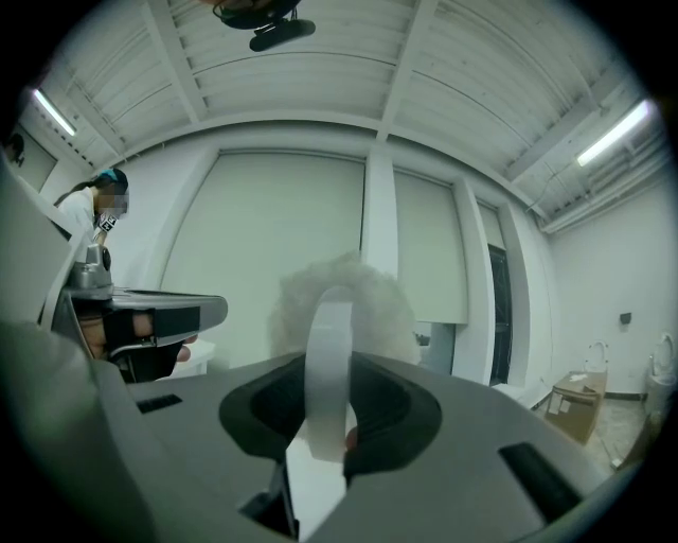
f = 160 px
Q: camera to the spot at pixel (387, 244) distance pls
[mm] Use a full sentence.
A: Along the camera's viewing axis, the spot at pixel (387, 244) is 1050mm out.
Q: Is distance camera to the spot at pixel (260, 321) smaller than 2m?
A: Yes
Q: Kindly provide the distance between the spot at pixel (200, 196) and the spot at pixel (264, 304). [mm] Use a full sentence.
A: The spot at pixel (264, 304) lies at a distance from the spot at pixel (200, 196) of about 1185mm.
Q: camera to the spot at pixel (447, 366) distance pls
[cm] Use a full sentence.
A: The camera sees the spot at pixel (447, 366) at a depth of 120.7cm.
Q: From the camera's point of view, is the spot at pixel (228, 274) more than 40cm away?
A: Yes
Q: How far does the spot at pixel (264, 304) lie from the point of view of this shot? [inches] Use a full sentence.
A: Measured from the camera, the spot at pixel (264, 304) is 38.7in away.
